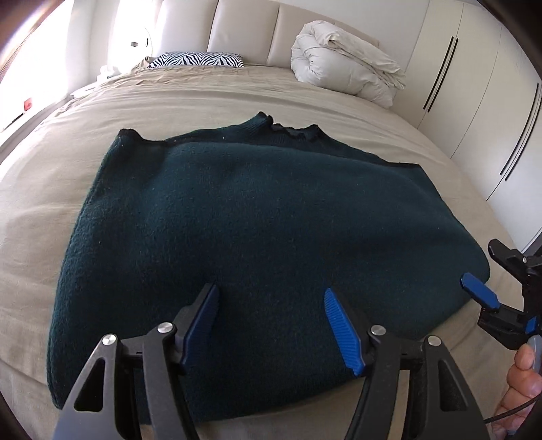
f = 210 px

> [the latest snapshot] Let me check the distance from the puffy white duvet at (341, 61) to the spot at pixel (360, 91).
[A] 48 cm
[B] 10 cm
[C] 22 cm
[C]
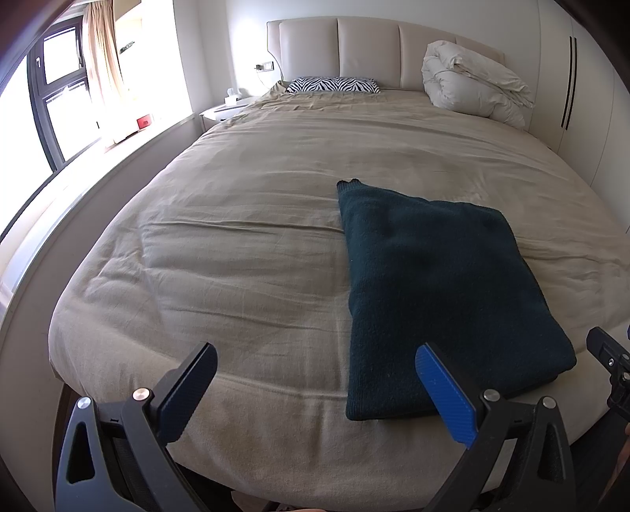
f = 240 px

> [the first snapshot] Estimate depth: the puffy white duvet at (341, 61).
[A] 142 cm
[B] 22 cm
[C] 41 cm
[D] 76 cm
[D]
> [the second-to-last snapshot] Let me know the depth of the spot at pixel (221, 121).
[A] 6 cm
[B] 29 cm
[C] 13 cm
[B]
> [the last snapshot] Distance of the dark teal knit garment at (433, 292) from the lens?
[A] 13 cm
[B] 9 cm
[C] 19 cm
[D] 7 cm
[C]
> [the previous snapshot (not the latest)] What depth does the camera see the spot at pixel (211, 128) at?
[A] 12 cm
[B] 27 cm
[B]
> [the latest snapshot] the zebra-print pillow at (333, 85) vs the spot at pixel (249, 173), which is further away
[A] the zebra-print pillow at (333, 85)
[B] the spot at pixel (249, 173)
[A]
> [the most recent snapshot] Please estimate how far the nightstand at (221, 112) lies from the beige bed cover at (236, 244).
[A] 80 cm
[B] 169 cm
[B]
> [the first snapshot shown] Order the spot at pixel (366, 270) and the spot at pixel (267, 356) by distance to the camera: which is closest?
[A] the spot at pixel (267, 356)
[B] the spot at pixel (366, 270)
[A]
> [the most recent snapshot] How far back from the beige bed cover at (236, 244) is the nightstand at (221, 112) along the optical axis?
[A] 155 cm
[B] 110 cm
[B]
